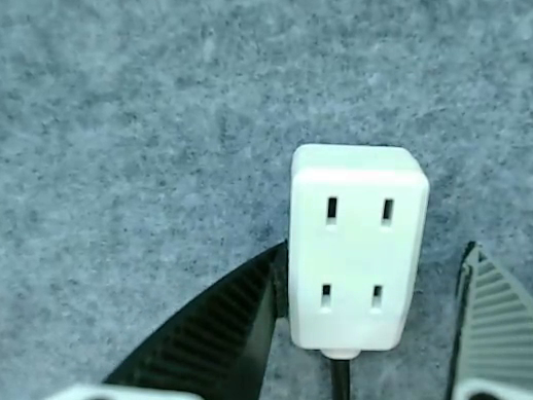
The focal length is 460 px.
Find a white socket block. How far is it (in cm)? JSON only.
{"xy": [357, 196], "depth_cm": 10.1}
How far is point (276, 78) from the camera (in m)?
0.112
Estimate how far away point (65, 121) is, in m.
0.117
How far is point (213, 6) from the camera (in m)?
0.107
